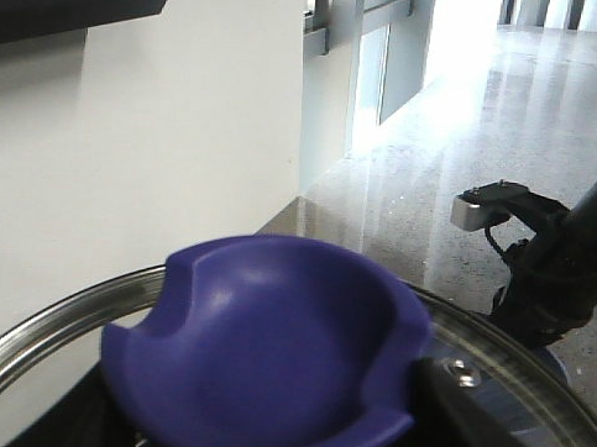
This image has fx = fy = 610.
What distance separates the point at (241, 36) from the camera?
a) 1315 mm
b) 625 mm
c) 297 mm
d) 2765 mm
b
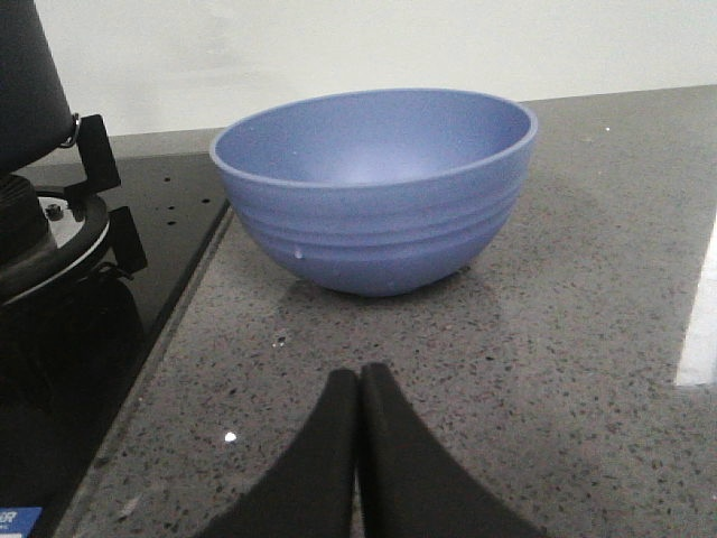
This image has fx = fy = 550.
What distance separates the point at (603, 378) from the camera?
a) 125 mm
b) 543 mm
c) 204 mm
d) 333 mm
c
